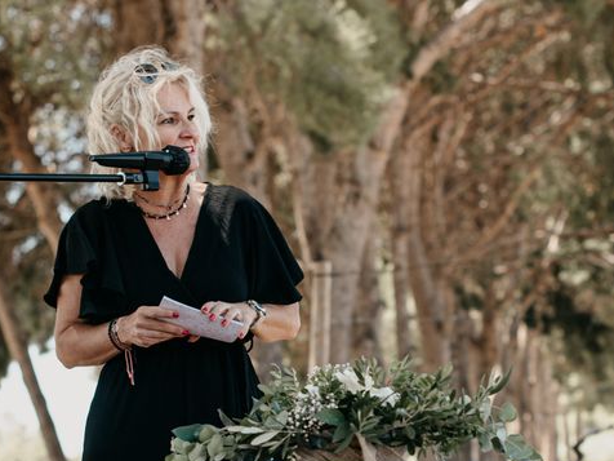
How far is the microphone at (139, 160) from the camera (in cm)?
553.7
